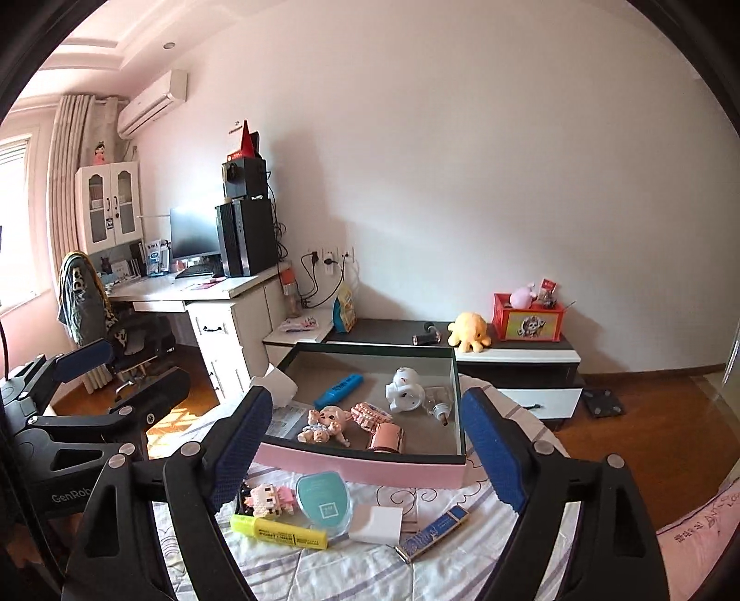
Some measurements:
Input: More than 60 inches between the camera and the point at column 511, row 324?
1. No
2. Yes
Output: 1. No
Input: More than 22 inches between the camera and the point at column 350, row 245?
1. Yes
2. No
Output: 1. Yes
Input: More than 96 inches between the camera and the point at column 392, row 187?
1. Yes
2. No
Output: 2. No
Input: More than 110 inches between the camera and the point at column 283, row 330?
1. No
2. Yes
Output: 1. No
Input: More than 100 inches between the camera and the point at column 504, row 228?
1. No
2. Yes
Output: 1. No
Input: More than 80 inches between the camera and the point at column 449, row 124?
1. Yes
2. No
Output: 2. No
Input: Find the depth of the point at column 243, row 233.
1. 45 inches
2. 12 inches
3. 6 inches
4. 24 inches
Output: 1. 45 inches
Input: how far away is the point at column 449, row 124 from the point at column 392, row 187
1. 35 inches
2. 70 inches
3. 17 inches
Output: 3. 17 inches
